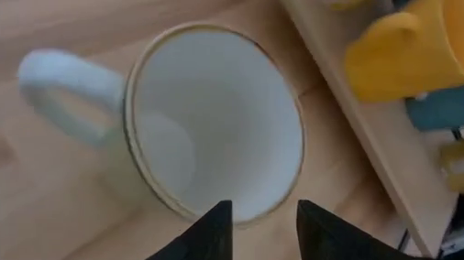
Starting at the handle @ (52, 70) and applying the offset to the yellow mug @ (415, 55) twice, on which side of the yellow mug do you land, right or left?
right
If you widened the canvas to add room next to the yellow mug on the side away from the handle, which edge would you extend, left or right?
right
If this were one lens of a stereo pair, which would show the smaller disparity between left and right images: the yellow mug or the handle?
the yellow mug
